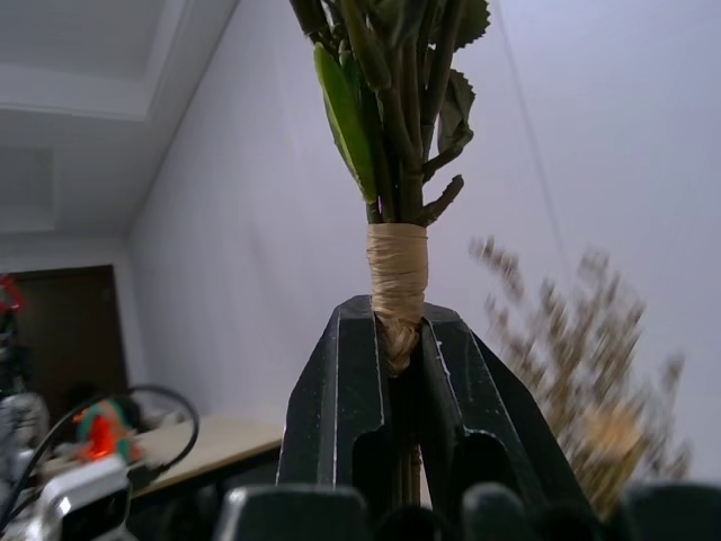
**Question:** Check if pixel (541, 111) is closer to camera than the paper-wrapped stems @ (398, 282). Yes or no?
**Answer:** no

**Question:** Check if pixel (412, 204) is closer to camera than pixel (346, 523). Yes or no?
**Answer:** no

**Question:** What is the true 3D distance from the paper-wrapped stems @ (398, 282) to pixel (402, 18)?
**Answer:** 46 millimeters

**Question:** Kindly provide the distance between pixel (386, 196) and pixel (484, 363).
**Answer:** 34 millimeters

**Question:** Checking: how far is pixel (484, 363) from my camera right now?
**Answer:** 71 millimeters

